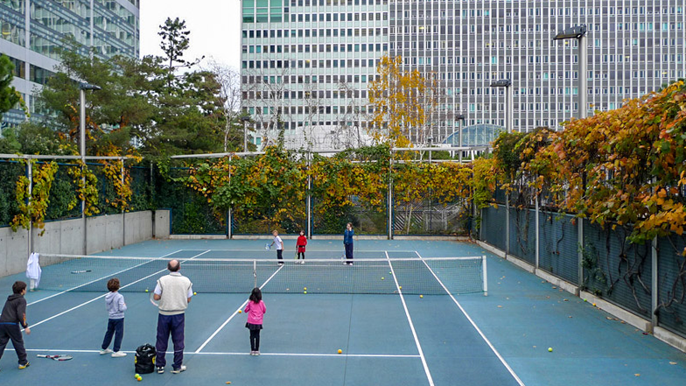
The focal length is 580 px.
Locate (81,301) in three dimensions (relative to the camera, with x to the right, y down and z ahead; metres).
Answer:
(-6.25, 2.60, 13.63)

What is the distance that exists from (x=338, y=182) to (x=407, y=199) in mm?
3718

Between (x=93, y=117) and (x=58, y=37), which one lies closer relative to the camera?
(x=93, y=117)

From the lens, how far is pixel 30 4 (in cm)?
4385

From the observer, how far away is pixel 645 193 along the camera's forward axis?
1064 centimetres

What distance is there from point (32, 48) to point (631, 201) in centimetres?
4616

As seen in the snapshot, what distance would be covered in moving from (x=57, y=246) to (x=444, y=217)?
18175mm

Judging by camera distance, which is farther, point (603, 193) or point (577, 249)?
point (577, 249)

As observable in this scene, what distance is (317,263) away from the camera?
20125 mm

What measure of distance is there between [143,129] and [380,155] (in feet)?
53.3

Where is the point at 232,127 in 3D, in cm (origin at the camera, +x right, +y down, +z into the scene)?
(-907, -537, 4690)

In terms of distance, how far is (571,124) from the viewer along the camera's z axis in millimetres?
13397

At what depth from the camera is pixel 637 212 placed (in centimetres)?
1054

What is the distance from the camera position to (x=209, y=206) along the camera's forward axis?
1176 inches

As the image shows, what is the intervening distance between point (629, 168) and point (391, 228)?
760 inches

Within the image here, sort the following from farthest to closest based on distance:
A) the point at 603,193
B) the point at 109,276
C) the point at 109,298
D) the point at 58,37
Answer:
1. the point at 58,37
2. the point at 109,276
3. the point at 603,193
4. the point at 109,298

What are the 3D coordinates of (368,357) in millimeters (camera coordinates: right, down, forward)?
(417, 2675, 9400)

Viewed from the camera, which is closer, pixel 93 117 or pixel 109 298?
pixel 109 298

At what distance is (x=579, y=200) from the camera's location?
12908 mm

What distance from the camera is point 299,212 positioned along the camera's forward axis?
29.8 meters

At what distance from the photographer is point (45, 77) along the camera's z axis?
46.2 m

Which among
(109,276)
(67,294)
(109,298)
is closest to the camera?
(109,298)

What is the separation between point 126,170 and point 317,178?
9.12m
